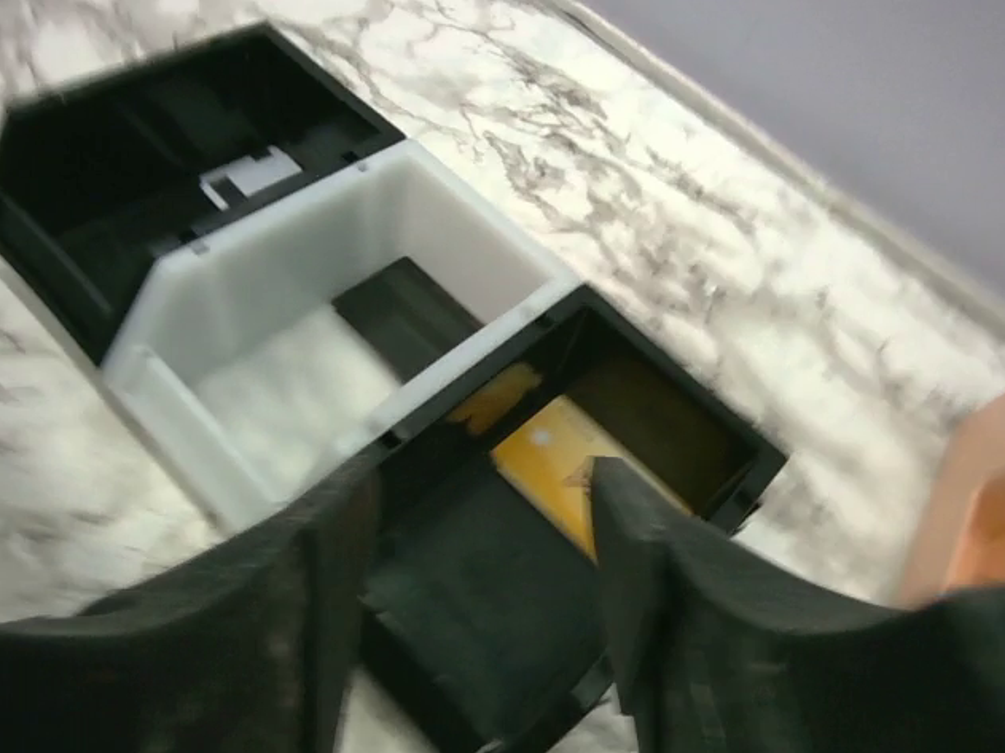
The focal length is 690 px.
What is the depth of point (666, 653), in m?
0.07
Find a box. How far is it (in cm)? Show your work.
Pixel: (273, 268)
Edges: (88, 359), (386, 123)
Span in the image = √((386 − 88)² + (359 − 123)²) = 380 px
Actual span ≈ 18.4 cm
Depth = focal length × actual span ÷ span in the image = 690 × 18.4 ÷ 380 = 33.4 cm
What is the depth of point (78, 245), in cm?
36.9
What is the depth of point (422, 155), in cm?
34.8
